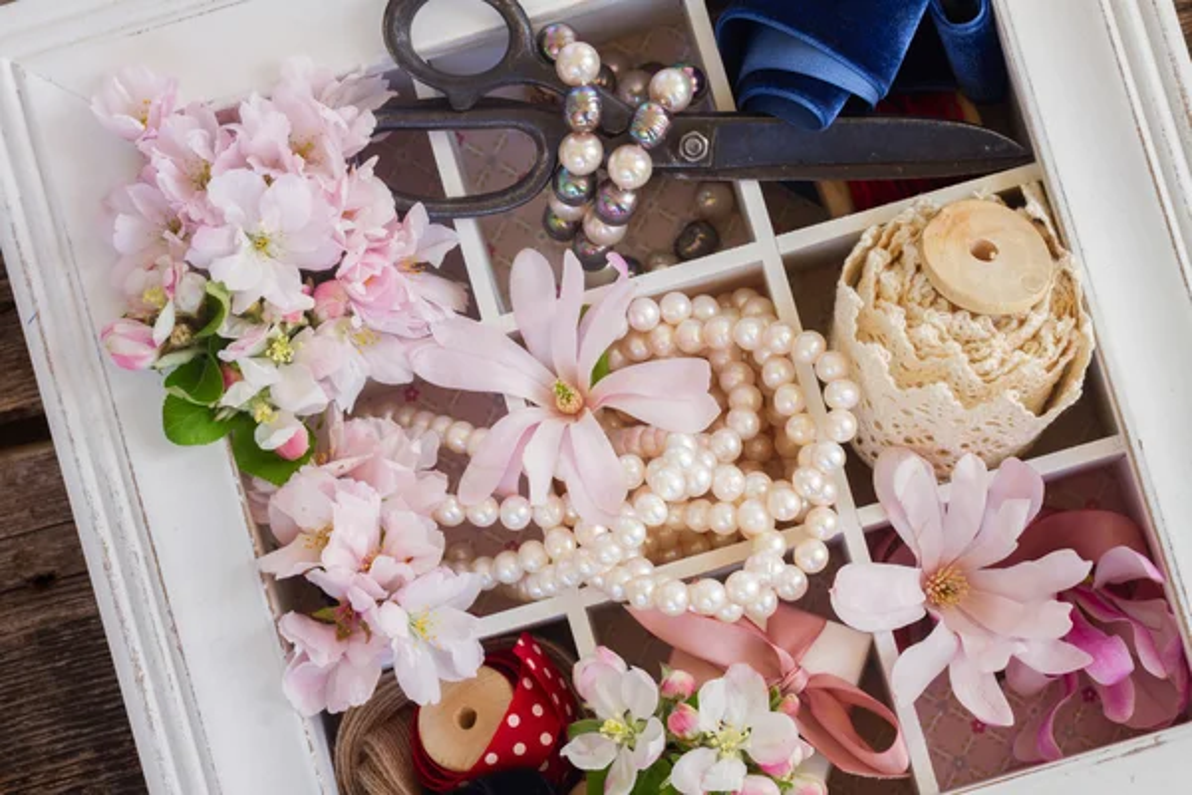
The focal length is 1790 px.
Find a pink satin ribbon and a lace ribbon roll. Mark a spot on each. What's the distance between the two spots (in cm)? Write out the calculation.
Pink satin ribbon: at (789, 678), depth: about 54.2 cm
Lace ribbon roll: at (956, 350), depth: about 50.7 cm
Gap across the image: about 10.7 cm
Depth gap = 54.2 - 50.7 = 3.5 cm
Straight-line distance = sqrt(gap across the image^2 + depth gap^2) = sqrt(10.7^2 + 3.5^2) = 11.3 cm
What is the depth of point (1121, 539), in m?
0.541
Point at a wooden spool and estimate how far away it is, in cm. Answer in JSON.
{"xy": [986, 259], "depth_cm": 51.3}
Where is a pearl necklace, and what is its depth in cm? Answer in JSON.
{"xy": [688, 472], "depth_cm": 54.0}
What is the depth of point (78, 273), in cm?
54.5
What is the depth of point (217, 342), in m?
0.531
